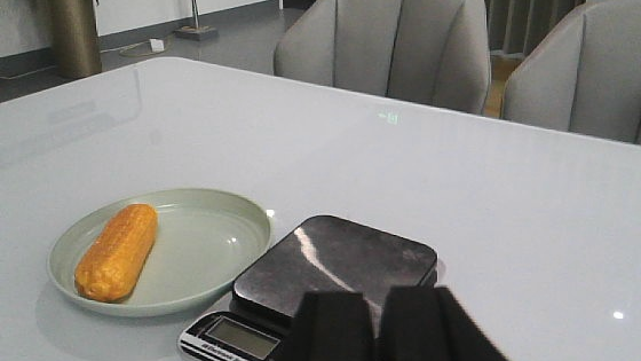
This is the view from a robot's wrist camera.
Would you mind estimating how wide the corn is? In metres, please. A rough figure will do.
Answer: 0.04
For the plate and the corn, which is farther from the camera?
Answer: plate
Let me check the distance from the corn at <108, 271> to the plate at <214, 233>. In metres, please. A rough figure will do.
Answer: 0.13
